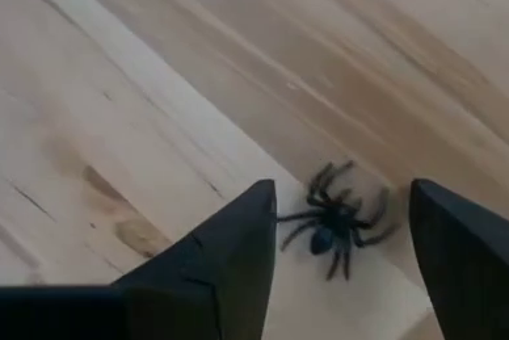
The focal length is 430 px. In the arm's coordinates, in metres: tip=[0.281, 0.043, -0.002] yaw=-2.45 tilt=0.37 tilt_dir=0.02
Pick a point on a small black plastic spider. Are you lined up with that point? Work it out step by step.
Small black plastic spider: pixel (332, 221)
Going straight down, the gripper lands at: (355, 187)
Offset right in the image ≈ -0.007 m
Offset up in the image ≈ -0.011 m
Image right, in the arm's axes = (cos(yaw), sin(yaw)) = (cos(-2.45), sin(-2.45)) = (-0.770, -0.638)
Image up, in the arm's axes = (-sin(yaw), cos(yaw)) = (0.638, -0.770)
Move = offset right × image right + offset up × image up = -0.007 × (-0.770, -0.638) + (-0.011) × (0.638, -0.770) = (-0.002, 0.013) m
Goal = tip + move = (0.281, 0.043) + (-0.002, 0.013) = (0.279, 0.056) m
Length of the move = √((-0.002)² + 0.013²) = 0.013 m
Lined up (within 0.02 m)? 0.013 < 0.02, so yes
